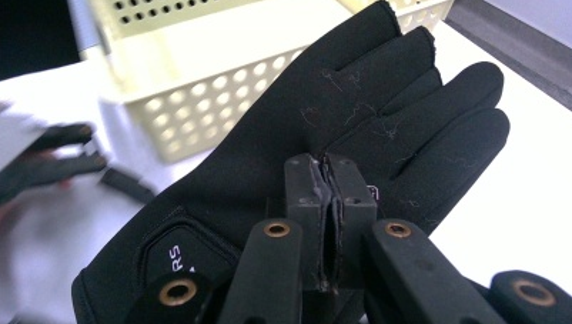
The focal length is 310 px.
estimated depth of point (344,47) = 13.1 cm
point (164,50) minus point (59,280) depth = 13.6 cm
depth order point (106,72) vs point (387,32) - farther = Point (106,72)
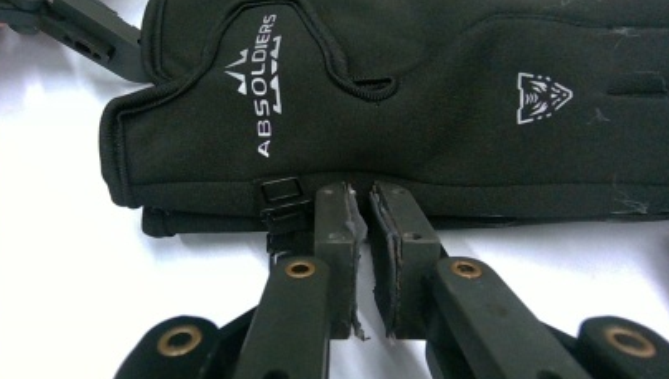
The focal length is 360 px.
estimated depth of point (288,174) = 9.6 cm
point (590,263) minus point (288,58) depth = 2.4 cm
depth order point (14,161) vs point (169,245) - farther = Point (14,161)
